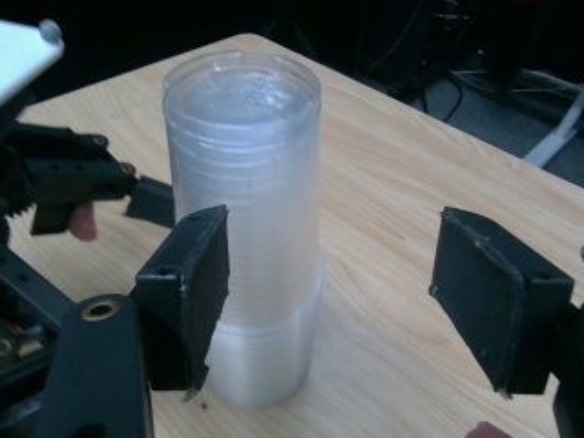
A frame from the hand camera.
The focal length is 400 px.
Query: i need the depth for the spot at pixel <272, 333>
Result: 17.5 cm
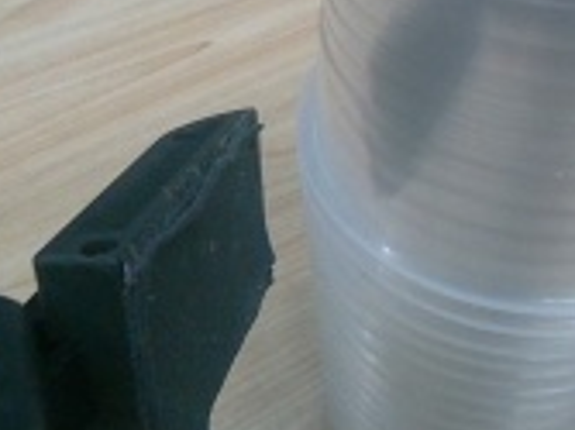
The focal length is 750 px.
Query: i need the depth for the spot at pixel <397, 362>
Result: 12.2 cm
